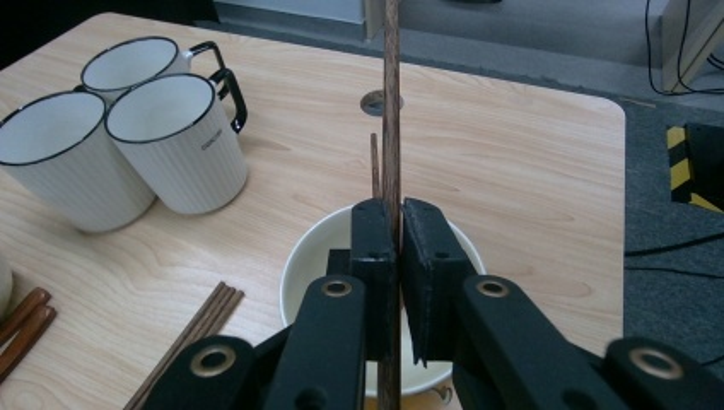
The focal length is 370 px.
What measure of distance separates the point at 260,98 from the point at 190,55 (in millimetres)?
98

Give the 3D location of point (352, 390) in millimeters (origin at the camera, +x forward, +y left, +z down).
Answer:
(49, 1, 24)

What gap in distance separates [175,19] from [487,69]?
1.262 m

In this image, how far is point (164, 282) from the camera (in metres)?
0.303

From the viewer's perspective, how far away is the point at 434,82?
440 mm

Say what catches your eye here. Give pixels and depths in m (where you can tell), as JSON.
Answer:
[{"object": "dark wooden chopstick", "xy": [390, 103]}, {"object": "white bowl", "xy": [303, 257], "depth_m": 0.237}]

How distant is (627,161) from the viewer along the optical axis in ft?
3.624

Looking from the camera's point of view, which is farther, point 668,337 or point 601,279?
point 668,337

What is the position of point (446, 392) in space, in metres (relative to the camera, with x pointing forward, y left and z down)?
(0.237, -0.055, 0.120)

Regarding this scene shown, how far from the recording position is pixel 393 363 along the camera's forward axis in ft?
0.271

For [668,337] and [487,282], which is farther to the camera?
[668,337]

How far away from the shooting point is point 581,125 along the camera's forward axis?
37.8 cm

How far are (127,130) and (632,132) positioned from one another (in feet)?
4.536

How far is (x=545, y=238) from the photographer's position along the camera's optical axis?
0.302m

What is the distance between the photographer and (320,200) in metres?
0.344

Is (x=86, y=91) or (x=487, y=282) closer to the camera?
(x=487, y=282)

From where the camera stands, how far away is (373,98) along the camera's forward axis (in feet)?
1.421

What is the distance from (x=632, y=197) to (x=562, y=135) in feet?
2.828
